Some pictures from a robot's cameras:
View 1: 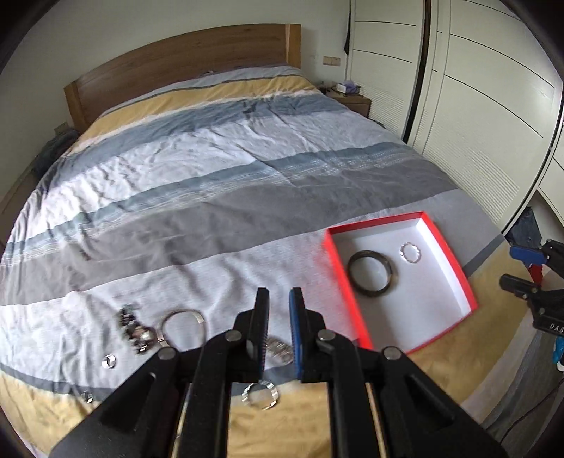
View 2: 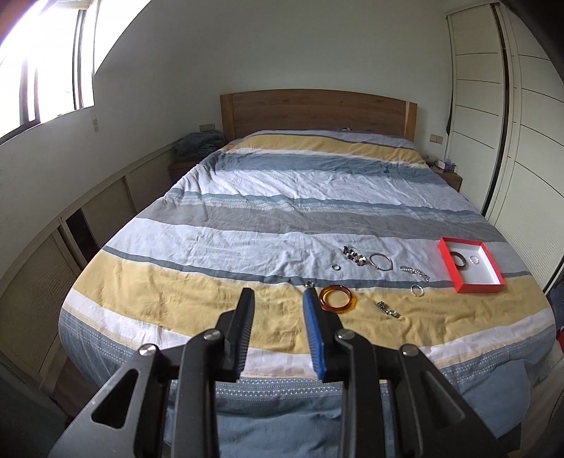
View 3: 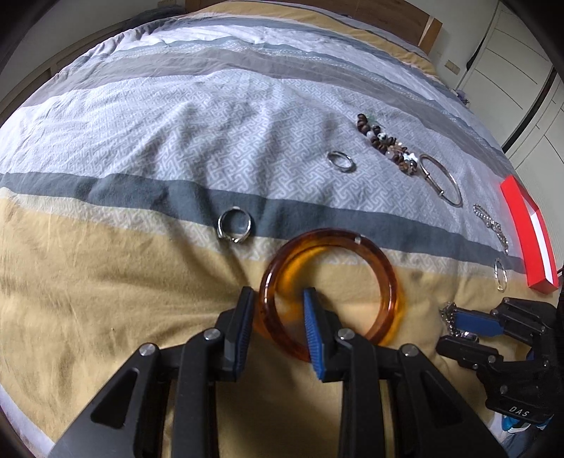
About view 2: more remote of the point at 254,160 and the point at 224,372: The point at 254,160.
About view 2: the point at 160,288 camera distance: 46.9cm.
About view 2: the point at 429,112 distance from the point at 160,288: 251.2cm.
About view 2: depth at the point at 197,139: 177.9cm.
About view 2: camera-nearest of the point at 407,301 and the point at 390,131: The point at 407,301.
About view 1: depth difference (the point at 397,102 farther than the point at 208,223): 77.5cm.
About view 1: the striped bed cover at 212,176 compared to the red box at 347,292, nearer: The red box.
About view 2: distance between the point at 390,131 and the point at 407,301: 184.9cm.
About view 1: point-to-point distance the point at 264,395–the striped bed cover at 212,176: 44.8cm.
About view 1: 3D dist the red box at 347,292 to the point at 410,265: 13.9cm.
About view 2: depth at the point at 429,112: 151.1cm.
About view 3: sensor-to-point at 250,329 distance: 8.8cm.
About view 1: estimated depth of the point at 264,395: 20.5cm.
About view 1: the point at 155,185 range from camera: 46.8cm.
